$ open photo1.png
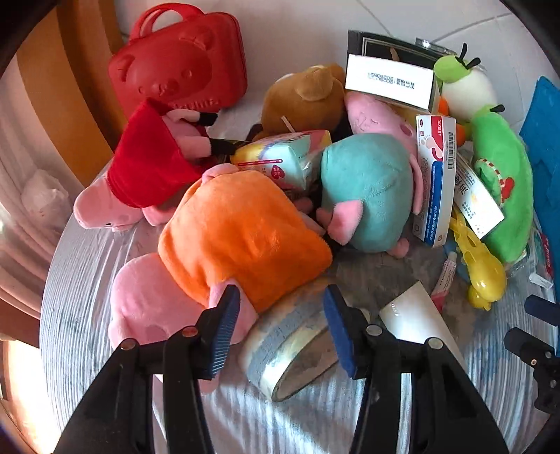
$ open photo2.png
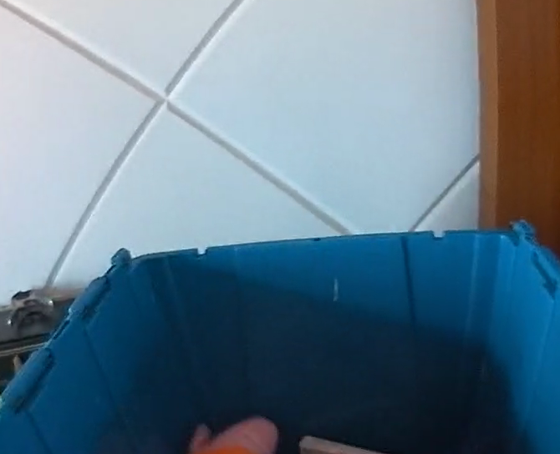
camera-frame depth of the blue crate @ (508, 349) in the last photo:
41 centimetres
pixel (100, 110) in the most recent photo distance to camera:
67 centimetres
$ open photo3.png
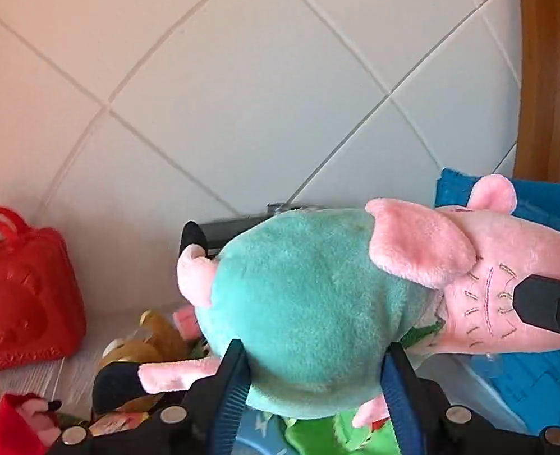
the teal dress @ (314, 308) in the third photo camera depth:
11 centimetres
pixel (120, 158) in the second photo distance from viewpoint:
69 centimetres
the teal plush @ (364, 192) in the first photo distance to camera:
13 centimetres
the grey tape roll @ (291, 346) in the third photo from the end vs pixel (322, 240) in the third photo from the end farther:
Pixel (322, 240) in the third photo from the end
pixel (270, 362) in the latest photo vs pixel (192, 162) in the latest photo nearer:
Pixel (270, 362) in the latest photo
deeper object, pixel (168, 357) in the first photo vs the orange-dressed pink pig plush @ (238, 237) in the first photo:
The orange-dressed pink pig plush @ (238, 237) in the first photo
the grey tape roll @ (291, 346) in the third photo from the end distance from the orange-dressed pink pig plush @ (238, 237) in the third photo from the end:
7 centimetres
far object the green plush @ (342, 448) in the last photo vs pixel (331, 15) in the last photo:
Pixel (331, 15) in the last photo
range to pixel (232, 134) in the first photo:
33 centimetres
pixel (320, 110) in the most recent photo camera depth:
66 centimetres
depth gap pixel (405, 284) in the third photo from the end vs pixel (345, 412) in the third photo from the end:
5 centimetres
